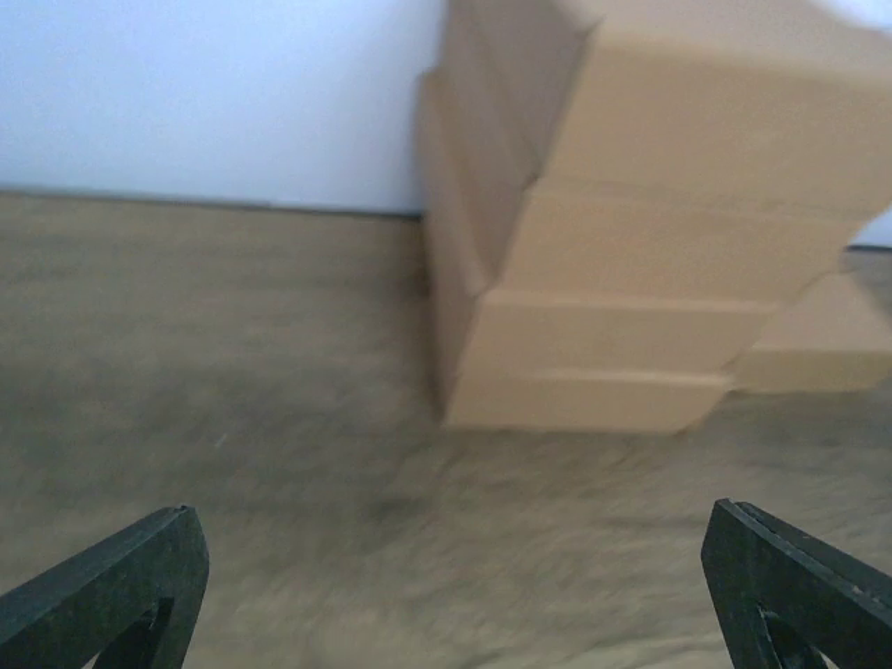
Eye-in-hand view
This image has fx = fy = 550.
forward gap from fingertips along the tool axis to the cardboard near (828, 344)	30.1 cm.
the cardboard near (828, 344) lateral displacement relative to the gripper	28.7 cm right.
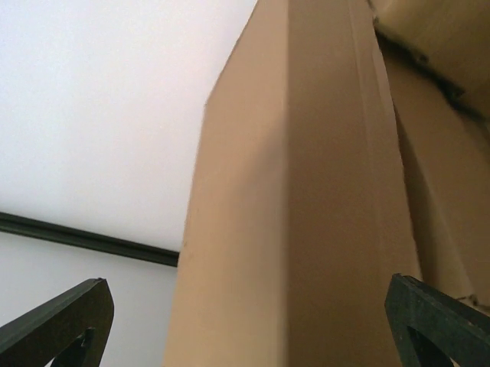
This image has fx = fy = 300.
forward gap from fingertips along the tool axis to the doubled cardboard near (446, 30)	14.1 cm.
the doubled cardboard near (446, 30) lateral displacement relative to the gripper	12.6 cm right.
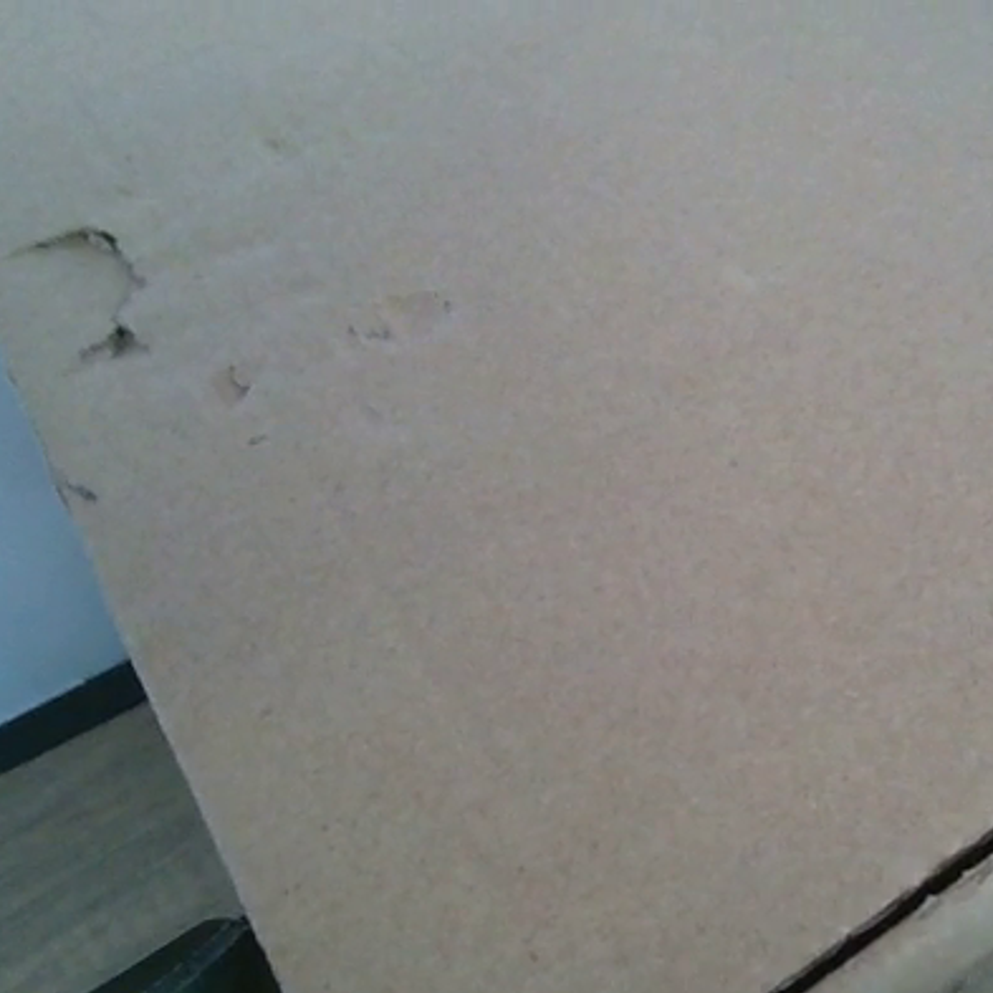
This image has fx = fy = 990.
forward gap from fingertips along the tool axis to the cardboard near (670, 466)	1.7 cm.
the cardboard lateral displacement relative to the gripper	0.2 cm right.
